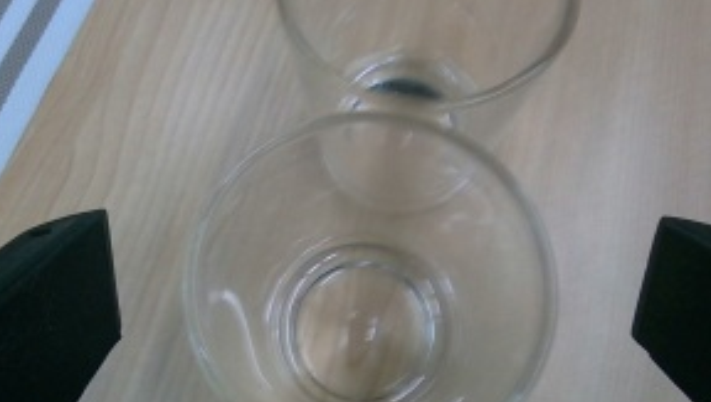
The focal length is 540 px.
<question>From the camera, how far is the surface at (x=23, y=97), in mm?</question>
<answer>Roughly 220mm from the viewpoint.</answer>
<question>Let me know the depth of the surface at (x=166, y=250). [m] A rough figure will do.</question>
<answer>The camera is 0.20m from the surface at (x=166, y=250).</answer>
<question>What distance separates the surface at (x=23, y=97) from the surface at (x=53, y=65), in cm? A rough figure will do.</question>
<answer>Around 2cm, point to point.</answer>
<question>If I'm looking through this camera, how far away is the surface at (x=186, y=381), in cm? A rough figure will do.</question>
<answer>Estimated at 18cm.</answer>
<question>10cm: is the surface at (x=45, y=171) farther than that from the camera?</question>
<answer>Yes.</answer>
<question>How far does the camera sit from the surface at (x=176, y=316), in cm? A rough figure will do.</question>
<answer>Looks like 19cm.</answer>
